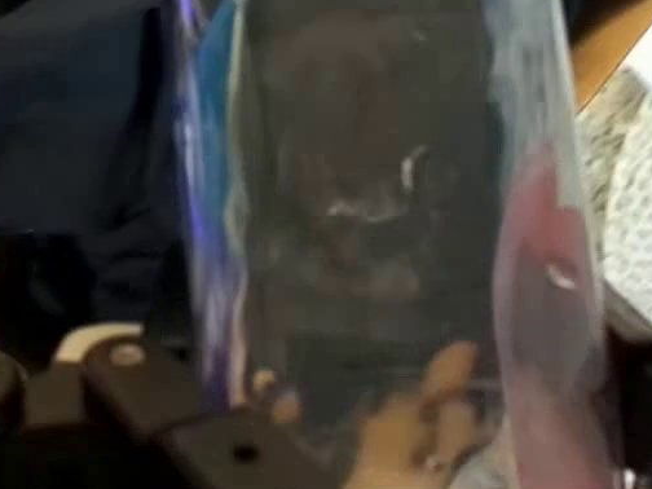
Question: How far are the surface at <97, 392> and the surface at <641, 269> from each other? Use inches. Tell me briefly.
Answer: Roughly 27.2 in in a straight line.

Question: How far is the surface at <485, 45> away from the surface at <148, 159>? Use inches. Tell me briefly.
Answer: Roughly 14.1 in in a straight line.

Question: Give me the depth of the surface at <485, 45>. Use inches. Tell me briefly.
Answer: Roughly 5.6 in.

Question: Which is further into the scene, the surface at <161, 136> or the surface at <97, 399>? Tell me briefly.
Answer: The surface at <161, 136>, I'd say.

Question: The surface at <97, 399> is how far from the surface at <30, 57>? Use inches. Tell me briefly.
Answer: Somewhere around 13.1 in.

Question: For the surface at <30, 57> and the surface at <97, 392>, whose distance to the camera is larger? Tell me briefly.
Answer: The surface at <30, 57> lies farther out.

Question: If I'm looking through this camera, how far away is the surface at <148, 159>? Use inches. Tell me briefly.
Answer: 18.9 in.

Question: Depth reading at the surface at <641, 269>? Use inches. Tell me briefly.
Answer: Maybe 29.6 in.

